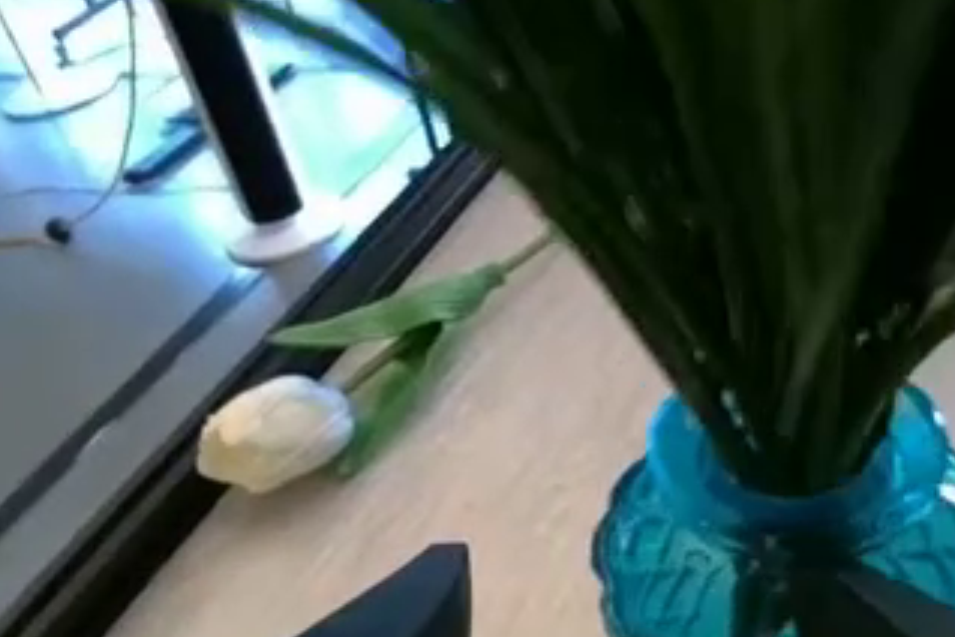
If a caption for this image read 'the white tulip at (x=280, y=431) is on the left, the green leaf at (x=433, y=304) is on the right', would the caption contain an error? Return JSON.

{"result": "no"}

Suppose each object is pasted where the other one was. Is the white tulip at (x=280, y=431) now to the left or right of the green leaf at (x=433, y=304)? Return JSON.

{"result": "right"}

